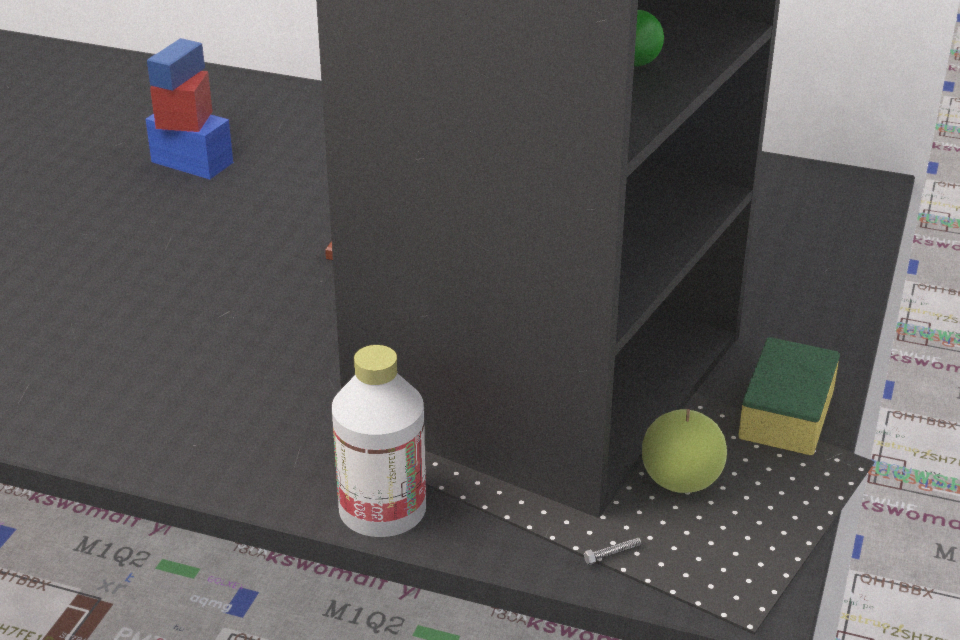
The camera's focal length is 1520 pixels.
Checking the bolt at (610, 550) against the block at (192, 147), the farther from the camera turns out to be the block.
The sponge at (789, 396) lies at roughly 120 cm from the camera.
The surface at (79, 258) sits 144 cm from the camera.
